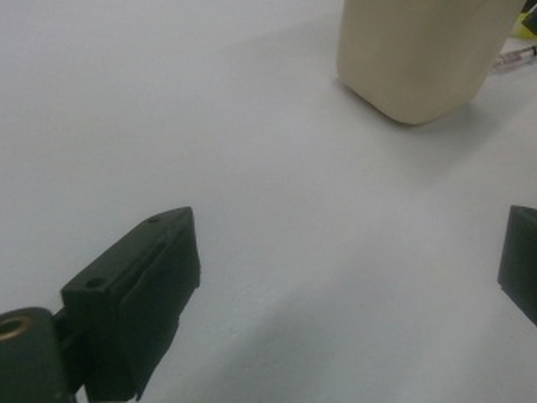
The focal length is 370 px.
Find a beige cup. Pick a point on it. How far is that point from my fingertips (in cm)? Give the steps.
Where the fingertips would meet: at (345, 226), depth ≈ 11.4 cm
Beige cup: at (420, 54), depth ≈ 18.8 cm
Ahead = object depth − fingertip depth = 18.8 − 11.4 = 7.4 cm
Right of the fingertips ≈ 4.5 cm
Down from the fingertips ≈ -8.4 cm
Straight-line distance = √(ahead² + right² + down²) = √(7.4² + 4.5² + (-8.4)²) = 12.1 cm
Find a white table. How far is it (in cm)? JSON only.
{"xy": [126, 108], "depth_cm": 21.4}
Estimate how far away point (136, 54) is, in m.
0.252
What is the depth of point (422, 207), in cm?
19.0
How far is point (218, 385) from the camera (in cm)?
12.6
